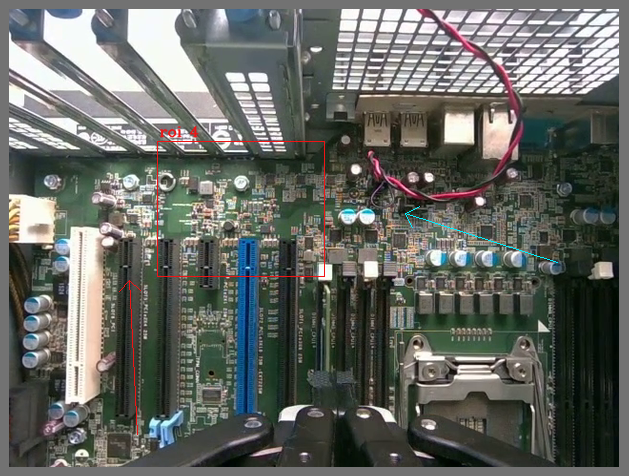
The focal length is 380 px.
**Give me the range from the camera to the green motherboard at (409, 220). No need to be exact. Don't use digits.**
twenty centimetres

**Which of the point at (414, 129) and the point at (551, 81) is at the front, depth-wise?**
the point at (551, 81)

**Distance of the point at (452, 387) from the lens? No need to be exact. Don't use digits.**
nineteen centimetres

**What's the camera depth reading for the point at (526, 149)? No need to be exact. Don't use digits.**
twenty centimetres

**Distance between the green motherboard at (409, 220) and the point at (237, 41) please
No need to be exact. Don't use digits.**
thirteen centimetres

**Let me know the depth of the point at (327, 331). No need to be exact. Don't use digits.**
nineteen centimetres

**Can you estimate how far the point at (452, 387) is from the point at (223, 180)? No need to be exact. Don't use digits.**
sixteen centimetres

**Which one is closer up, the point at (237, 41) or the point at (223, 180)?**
the point at (237, 41)

